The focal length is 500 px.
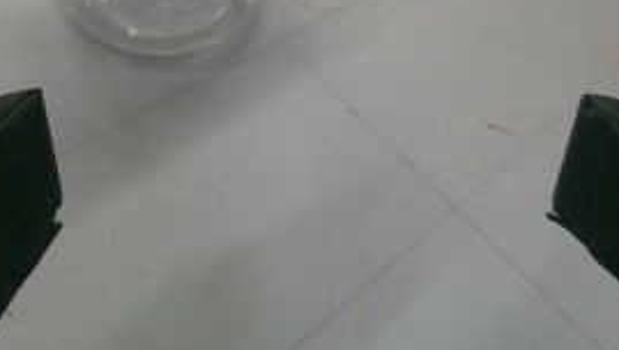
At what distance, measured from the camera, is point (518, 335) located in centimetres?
15.3

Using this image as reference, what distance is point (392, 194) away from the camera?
0.560 ft

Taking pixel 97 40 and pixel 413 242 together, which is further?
pixel 97 40

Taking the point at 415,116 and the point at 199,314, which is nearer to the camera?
the point at 199,314

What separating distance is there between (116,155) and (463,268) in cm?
11.7

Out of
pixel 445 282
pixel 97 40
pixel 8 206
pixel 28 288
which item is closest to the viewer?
pixel 8 206

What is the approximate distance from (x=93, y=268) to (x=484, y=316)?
116mm

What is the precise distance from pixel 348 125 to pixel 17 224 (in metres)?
0.13

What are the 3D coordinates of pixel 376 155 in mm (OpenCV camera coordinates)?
(23, -7, 177)

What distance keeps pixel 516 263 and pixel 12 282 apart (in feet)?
0.47

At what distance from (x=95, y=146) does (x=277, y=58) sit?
75 mm

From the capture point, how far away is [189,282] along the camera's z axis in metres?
0.14

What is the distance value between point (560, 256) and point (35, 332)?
160 mm

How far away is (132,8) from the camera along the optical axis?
0.19 m

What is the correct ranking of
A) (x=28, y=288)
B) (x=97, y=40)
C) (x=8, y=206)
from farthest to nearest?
(x=97, y=40) → (x=28, y=288) → (x=8, y=206)

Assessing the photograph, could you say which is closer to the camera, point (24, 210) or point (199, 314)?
point (24, 210)

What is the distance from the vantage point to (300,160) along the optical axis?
0.563 feet

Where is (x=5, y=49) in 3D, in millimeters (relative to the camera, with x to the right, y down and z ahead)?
(-112, -46, 174)

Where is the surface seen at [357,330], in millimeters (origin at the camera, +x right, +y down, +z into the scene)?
(13, 44, 146)

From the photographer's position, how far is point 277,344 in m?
0.14

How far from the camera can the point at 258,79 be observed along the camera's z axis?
18.6 cm

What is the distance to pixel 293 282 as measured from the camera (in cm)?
15.0

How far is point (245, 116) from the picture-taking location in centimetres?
17.7
